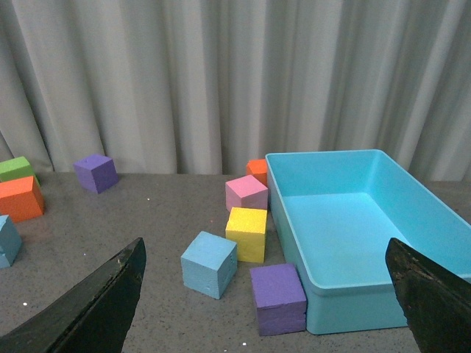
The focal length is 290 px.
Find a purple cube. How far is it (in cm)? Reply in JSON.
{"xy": [277, 288], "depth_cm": 35.3}
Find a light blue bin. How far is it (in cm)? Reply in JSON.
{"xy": [339, 204], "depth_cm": 60.1}
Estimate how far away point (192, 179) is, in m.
0.702
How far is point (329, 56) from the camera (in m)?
0.588
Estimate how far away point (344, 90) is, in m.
0.667
